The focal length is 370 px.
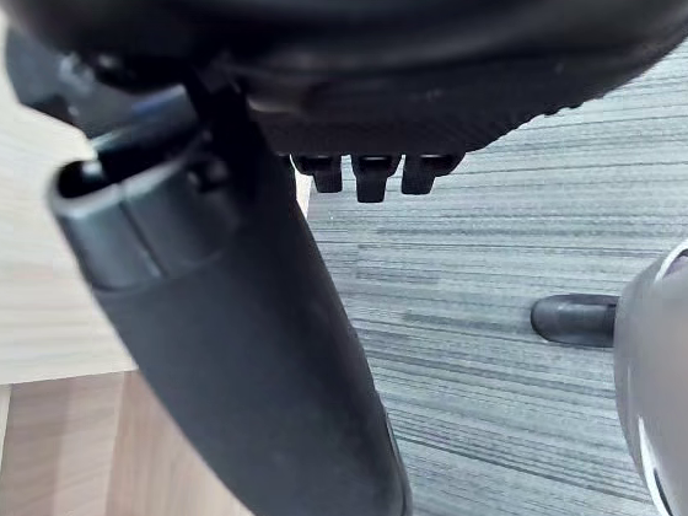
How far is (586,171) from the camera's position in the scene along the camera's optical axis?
0.544 metres

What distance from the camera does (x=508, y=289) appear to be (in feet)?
1.851

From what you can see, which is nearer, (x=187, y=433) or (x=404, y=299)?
(x=187, y=433)

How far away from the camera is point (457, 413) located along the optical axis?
56.8 centimetres

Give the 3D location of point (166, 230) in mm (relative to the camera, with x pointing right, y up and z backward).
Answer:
(-22, 3, -45)

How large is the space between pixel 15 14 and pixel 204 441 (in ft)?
0.208

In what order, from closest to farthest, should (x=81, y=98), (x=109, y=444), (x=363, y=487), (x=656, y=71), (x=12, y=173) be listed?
(x=81, y=98) → (x=363, y=487) → (x=12, y=173) → (x=656, y=71) → (x=109, y=444)

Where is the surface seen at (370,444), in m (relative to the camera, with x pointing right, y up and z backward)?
(0.005, -0.034, -0.067)

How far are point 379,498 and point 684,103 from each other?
2.221 feet

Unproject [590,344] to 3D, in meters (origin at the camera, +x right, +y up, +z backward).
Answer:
(0.332, -0.117, -0.507)

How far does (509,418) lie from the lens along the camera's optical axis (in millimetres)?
540

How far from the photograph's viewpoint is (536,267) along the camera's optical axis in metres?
0.553

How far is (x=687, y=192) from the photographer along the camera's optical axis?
1.615 feet

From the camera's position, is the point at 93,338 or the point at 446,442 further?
the point at 446,442

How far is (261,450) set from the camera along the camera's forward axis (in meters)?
0.061

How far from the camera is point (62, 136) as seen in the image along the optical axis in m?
0.313

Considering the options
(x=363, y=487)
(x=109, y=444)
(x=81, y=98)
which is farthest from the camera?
(x=109, y=444)

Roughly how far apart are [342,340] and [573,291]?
56.9 centimetres

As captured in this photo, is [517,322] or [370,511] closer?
[370,511]

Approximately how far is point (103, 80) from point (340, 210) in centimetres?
66.2

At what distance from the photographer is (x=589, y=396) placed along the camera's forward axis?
50.5cm

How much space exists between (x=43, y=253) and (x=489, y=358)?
1.827 feet

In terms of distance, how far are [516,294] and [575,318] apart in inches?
3.19
